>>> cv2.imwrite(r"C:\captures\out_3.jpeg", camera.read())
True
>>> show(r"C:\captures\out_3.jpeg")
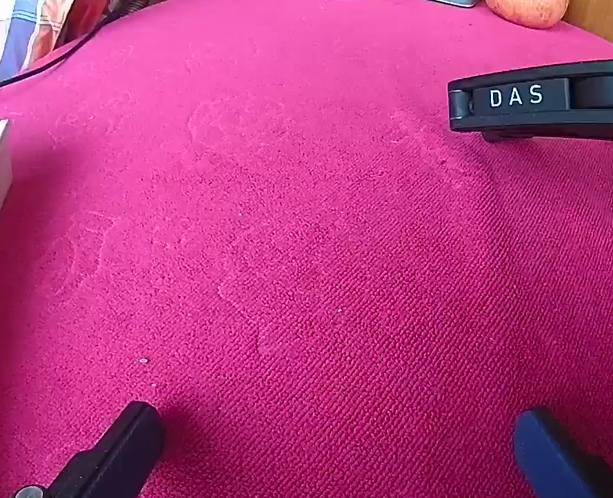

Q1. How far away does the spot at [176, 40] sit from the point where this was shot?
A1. 31.0 centimetres

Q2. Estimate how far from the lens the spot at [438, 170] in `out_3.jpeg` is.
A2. 18.0 centimetres

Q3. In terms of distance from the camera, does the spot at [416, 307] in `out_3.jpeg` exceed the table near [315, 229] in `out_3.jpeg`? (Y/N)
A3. N

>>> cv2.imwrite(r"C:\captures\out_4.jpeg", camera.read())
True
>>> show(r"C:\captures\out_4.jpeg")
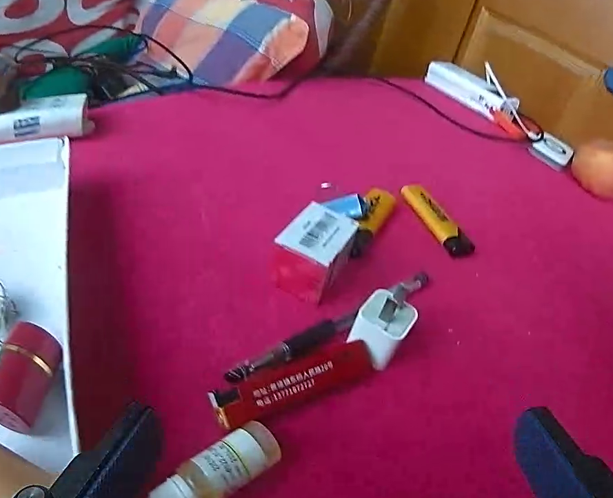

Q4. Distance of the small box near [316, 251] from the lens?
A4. 22.7 centimetres

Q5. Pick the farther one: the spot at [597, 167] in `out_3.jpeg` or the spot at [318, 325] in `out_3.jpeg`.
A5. The spot at [597, 167] in `out_3.jpeg`

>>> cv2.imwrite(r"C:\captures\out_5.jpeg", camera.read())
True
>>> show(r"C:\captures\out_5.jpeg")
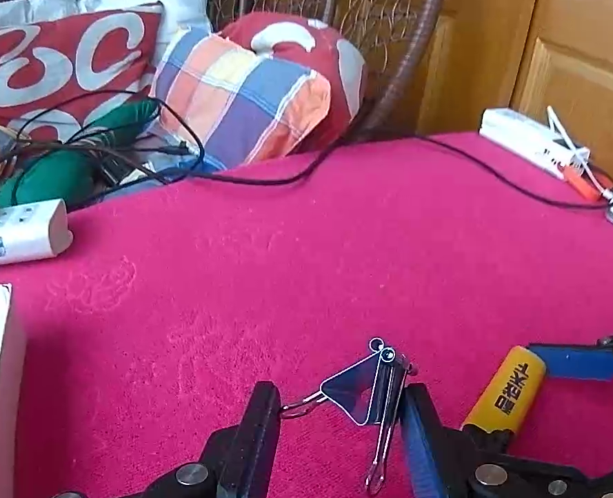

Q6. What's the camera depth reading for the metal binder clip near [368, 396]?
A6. 11.3 centimetres

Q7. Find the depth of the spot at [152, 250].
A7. 29.6 centimetres

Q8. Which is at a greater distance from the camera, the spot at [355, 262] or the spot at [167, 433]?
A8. The spot at [355, 262]

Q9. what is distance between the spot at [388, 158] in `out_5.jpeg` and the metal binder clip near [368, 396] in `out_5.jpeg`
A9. 37.2 centimetres

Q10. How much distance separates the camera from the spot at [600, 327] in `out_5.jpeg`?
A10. 25.9 centimetres

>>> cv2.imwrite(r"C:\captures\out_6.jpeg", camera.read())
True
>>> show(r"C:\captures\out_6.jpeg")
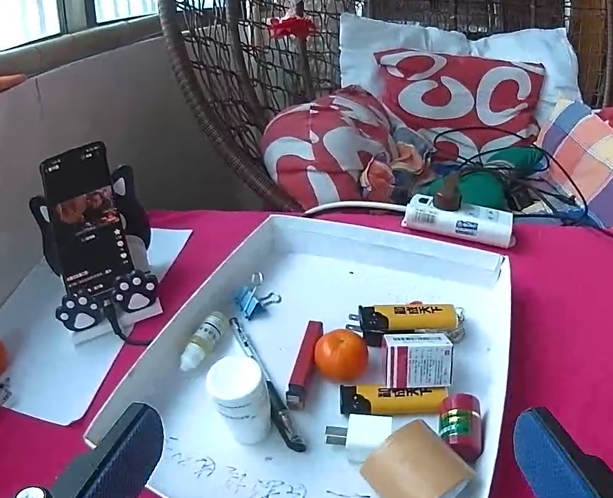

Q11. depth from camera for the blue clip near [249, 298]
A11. 39.0 centimetres

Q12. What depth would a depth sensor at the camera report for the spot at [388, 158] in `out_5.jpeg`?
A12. 45.0 centimetres

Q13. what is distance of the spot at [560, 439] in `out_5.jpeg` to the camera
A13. 18.5 centimetres

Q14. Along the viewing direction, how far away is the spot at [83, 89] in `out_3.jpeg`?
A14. 27.0 centimetres

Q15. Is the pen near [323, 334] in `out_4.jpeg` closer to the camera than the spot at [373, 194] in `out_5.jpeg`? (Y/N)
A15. Y

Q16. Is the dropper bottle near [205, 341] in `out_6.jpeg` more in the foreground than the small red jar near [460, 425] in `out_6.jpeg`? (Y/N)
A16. N

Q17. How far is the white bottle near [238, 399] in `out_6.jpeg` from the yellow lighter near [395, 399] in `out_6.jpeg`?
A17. 11.4 centimetres

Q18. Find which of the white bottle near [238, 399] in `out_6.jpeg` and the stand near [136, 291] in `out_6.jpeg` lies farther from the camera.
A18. The stand

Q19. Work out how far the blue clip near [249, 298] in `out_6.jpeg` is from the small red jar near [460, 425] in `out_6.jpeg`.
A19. 22.2 centimetres

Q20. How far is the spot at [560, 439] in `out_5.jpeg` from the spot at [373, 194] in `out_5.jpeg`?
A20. 26.3 centimetres

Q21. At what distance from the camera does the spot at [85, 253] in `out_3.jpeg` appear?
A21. 15.9 centimetres

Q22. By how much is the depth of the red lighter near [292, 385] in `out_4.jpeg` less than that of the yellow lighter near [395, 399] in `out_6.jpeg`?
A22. 10.2 centimetres

